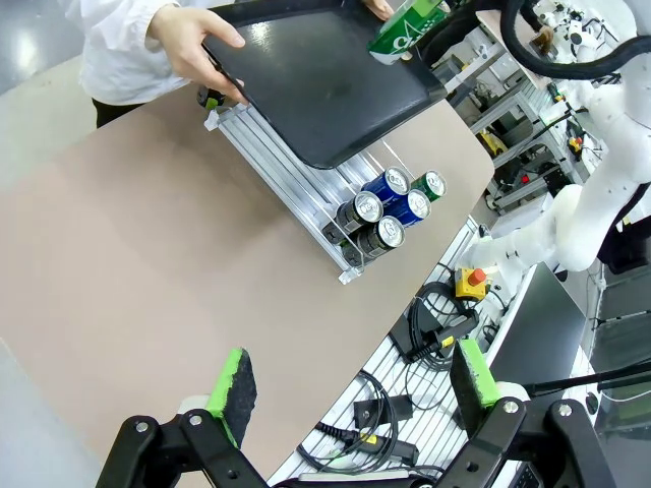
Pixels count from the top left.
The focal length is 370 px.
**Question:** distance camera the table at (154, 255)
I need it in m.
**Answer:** The depth is 0.50 m.

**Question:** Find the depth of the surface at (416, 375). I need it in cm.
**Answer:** 83 cm.

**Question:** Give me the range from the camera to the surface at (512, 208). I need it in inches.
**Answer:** Estimated at 100 in.

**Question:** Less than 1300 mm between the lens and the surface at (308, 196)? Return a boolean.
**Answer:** True

